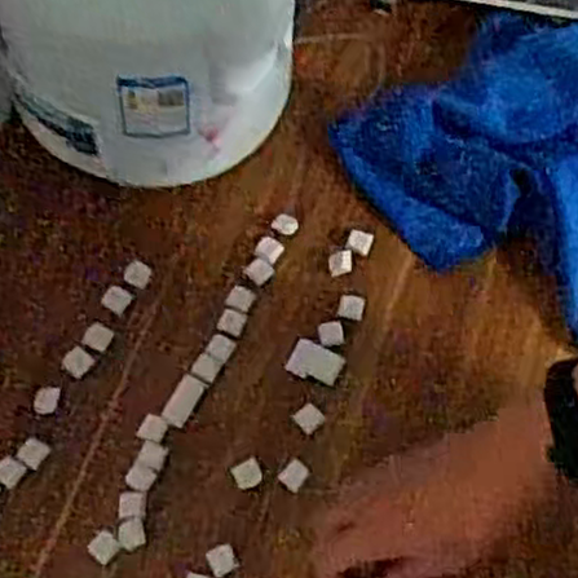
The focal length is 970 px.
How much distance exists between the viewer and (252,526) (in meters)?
0.66

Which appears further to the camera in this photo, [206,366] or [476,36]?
[476,36]

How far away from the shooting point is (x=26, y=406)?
69.5cm

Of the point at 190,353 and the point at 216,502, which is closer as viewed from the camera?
the point at 216,502

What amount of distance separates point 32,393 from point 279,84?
282 mm

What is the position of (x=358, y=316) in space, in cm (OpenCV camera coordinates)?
(5.3, 2.1, 73.6)

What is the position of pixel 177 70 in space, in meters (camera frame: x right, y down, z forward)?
(-0.072, -0.142, 0.631)

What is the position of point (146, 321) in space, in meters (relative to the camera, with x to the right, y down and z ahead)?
(-0.107, 0.024, 0.738)

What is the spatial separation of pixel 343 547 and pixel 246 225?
257 millimetres

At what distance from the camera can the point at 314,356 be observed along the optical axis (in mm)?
716

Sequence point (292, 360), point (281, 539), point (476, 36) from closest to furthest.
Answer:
1. point (281, 539)
2. point (292, 360)
3. point (476, 36)

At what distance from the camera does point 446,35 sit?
863 mm

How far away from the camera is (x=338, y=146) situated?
0.78 metres

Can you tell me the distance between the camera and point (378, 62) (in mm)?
869

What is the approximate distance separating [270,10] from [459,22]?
255mm

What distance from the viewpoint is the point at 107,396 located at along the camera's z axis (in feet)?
2.34

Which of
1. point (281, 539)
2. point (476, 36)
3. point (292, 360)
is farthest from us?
point (476, 36)

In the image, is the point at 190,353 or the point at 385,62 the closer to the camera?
the point at 190,353

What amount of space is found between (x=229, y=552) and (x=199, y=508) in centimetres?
3.6

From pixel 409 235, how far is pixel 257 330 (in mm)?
142

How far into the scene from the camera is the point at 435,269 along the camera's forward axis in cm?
74.9

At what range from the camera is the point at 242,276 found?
74.6 centimetres

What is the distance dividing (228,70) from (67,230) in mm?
190
